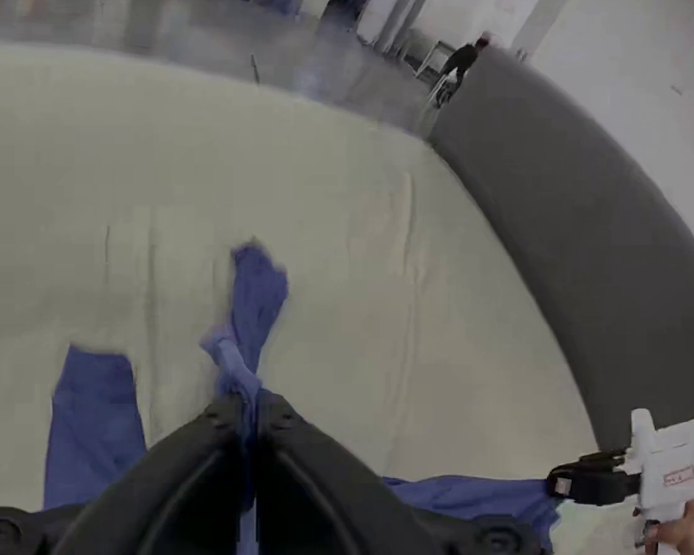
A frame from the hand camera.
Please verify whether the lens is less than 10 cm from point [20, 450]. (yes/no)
no
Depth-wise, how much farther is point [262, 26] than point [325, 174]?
about 285.7 cm
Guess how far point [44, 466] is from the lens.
about 23.5 cm
